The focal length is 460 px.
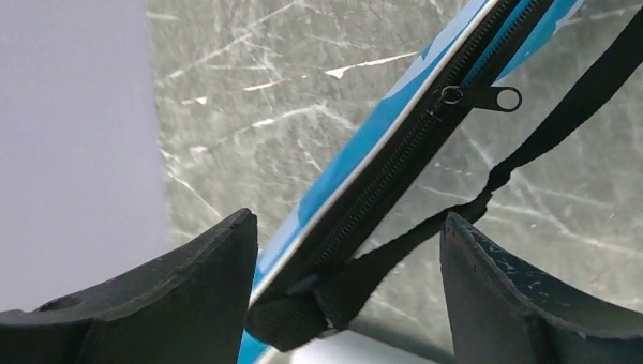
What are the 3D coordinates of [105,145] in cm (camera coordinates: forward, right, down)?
(57.6, -25.5, -4.5)

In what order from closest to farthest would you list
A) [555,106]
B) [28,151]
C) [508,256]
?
[508,256] < [555,106] < [28,151]

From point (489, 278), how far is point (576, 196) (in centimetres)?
29.7

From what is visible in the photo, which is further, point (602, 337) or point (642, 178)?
point (642, 178)

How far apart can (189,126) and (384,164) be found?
466mm

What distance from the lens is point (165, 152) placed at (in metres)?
0.618

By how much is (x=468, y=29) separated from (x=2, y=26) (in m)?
0.515

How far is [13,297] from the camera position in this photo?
0.498 m

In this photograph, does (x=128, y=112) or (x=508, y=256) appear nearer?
(x=508, y=256)

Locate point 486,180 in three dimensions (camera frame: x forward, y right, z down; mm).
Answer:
(378, 139, -1)

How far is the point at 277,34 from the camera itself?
493 mm

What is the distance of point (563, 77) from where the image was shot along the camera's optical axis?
1.099ft

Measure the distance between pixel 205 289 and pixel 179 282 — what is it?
12mm

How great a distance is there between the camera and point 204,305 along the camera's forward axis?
0.338 ft

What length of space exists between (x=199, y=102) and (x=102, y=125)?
11.7cm

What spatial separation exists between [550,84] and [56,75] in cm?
51.0

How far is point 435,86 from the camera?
16.1 cm

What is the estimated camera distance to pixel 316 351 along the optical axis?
1.426ft

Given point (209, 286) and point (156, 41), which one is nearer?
point (209, 286)

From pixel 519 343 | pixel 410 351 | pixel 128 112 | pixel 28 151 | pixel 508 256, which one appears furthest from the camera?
pixel 128 112

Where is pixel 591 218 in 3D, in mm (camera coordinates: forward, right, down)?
(333, 206, 28)

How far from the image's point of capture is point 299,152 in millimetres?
491

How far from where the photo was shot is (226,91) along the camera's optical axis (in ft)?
1.787
